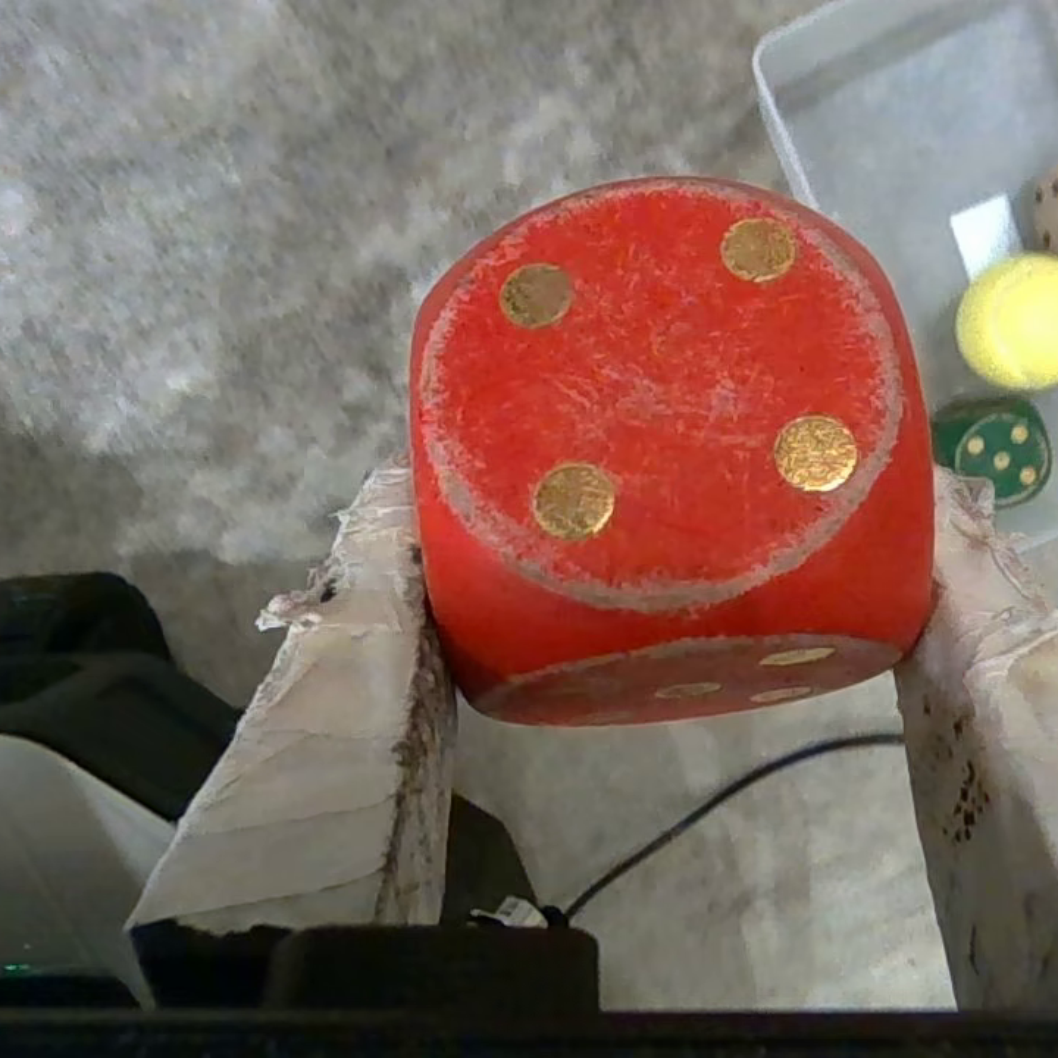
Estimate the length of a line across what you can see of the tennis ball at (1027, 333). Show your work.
Physical span ≈ 6.3 cm
Endpoints: (1027, 254), (1027, 390)
Span in the image = 390 - 254 = 136 px
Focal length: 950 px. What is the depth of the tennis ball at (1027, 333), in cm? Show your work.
Distance = focal length * physical span / span in the image = 950 * 6.3 / 136 = 44.0 cm
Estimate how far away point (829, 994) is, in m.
0.598
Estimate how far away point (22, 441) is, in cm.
54.9
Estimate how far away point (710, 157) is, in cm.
48.6
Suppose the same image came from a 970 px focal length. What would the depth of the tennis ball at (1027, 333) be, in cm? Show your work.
Distance = focal length * physical span / span in the image = 970 * 6.3 / 136 = 44.9 cm
